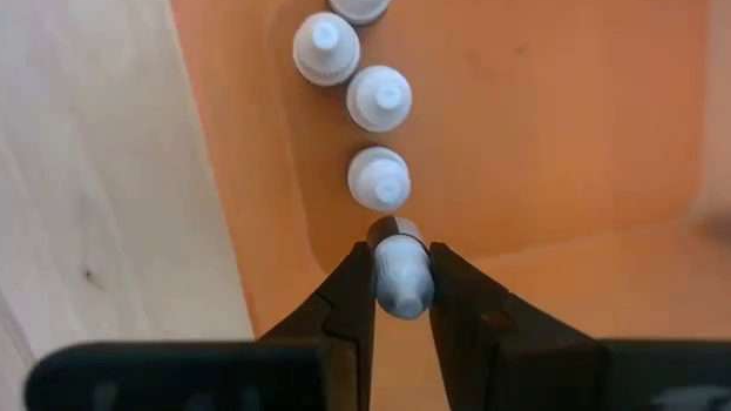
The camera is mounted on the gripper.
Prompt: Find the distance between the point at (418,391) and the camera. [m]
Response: about 0.164 metres

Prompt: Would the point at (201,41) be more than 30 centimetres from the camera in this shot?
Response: no

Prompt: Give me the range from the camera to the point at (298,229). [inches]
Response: about 5.4 inches

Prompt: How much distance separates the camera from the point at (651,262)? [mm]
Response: about 163 millimetres

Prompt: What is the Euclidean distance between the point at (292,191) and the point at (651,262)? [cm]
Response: about 15.6 centimetres

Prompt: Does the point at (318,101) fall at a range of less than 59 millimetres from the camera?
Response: no

